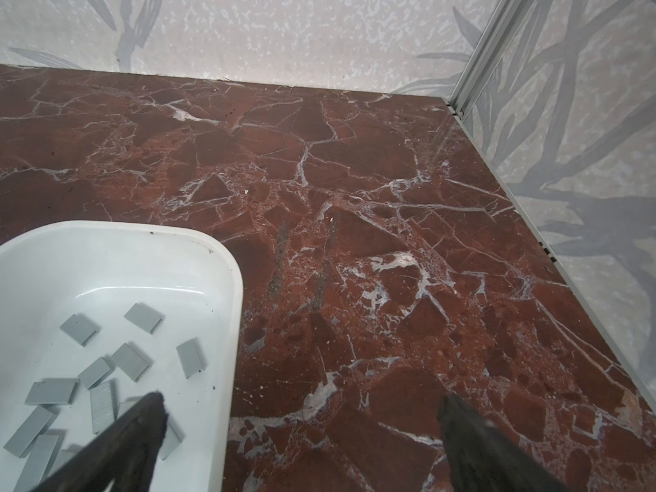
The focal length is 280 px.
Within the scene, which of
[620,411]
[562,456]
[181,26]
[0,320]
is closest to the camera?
[0,320]

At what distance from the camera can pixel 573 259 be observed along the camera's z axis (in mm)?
397

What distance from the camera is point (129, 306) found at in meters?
0.209

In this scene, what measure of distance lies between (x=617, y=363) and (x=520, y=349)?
0.301ft

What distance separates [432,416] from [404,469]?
42 mm

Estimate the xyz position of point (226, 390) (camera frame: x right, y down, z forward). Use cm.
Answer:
(-5.4, 7.1, 13.9)

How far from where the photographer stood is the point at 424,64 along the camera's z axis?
1.722 feet

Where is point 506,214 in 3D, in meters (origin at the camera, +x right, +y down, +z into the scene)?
(0.220, -0.037, 0.375)

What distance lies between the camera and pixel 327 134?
40.6 centimetres

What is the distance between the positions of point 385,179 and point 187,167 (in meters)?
0.247

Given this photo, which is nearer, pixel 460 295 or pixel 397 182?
pixel 460 295

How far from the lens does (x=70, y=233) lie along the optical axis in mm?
174

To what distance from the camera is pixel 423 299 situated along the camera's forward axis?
279mm

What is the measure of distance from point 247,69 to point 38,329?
45.6 centimetres

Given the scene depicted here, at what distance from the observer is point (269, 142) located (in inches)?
14.63

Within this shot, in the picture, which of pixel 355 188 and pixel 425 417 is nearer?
pixel 425 417

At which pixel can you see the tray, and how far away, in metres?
(169,263), 0.205 metres

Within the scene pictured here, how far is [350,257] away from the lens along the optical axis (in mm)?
289
